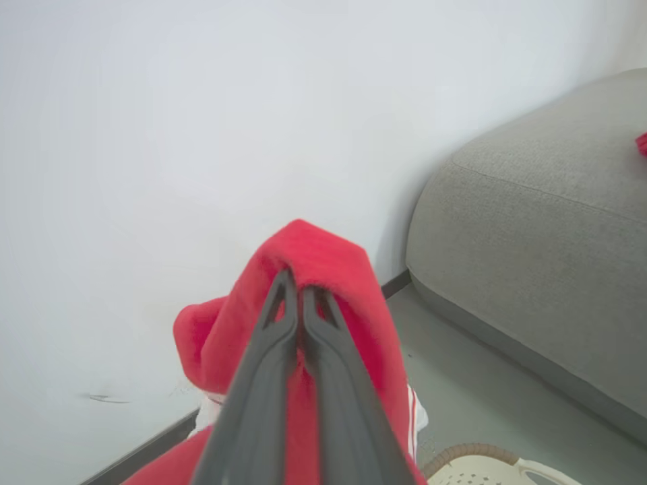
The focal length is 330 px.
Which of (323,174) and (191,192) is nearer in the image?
(191,192)

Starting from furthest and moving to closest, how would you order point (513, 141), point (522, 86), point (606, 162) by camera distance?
point (522, 86) > point (513, 141) > point (606, 162)

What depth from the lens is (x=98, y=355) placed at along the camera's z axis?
338 mm

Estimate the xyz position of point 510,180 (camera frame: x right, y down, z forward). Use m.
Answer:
(0.245, -0.081, 0.438)

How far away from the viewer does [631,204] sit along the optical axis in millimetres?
360

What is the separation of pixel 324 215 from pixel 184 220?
0.198 meters

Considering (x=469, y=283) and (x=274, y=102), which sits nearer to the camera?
(x=274, y=102)

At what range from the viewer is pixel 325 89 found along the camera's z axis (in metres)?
0.370

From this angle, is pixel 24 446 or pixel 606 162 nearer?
pixel 24 446

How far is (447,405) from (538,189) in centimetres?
34.7

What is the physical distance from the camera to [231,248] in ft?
1.272

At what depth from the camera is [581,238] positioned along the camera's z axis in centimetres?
38.4

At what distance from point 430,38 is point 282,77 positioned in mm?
239

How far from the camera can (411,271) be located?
625 mm

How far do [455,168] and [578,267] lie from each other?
202 mm

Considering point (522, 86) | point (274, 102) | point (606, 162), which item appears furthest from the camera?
point (522, 86)

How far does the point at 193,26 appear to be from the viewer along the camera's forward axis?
258 mm

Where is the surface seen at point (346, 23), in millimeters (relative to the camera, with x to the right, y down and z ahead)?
(25, -238, 347)

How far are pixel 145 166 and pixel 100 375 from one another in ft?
0.799

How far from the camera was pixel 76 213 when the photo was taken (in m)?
0.265

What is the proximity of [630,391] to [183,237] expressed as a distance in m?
0.550

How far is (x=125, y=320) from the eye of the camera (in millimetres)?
340

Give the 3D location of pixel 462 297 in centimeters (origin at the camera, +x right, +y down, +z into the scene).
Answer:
(22.2, 8.8, 53.8)
